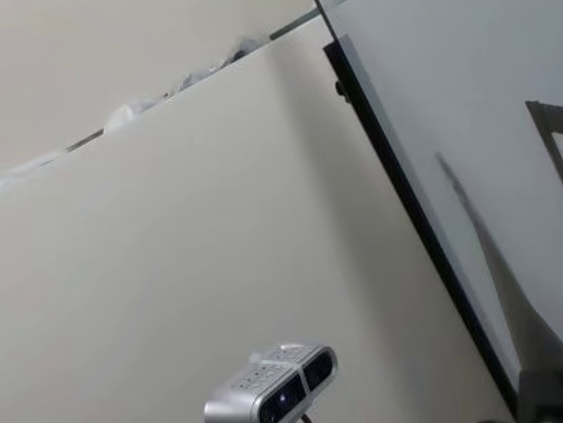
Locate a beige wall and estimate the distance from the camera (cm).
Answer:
(108, 275), 112.2 cm

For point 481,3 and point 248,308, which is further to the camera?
point 248,308

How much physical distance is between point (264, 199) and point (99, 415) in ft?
1.20

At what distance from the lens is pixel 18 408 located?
1.13 m

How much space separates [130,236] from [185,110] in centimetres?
18.1

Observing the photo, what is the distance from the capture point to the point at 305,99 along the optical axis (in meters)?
1.10

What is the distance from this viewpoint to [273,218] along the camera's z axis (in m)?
1.11

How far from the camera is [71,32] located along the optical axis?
4.045ft

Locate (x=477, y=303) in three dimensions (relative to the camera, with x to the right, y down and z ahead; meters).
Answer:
(0.222, 0.104, 0.921)

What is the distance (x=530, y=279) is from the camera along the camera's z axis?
611 mm

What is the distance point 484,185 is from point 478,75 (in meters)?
0.14

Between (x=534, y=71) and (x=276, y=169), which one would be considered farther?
(x=276, y=169)

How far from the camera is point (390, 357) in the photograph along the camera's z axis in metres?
1.12

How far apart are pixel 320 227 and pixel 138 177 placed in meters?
0.25

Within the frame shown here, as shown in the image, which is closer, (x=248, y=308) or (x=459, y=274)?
(x=459, y=274)

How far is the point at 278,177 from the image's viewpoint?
1.11 metres

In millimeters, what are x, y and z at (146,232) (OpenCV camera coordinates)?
(-178, 28, 1119)

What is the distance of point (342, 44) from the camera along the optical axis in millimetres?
895
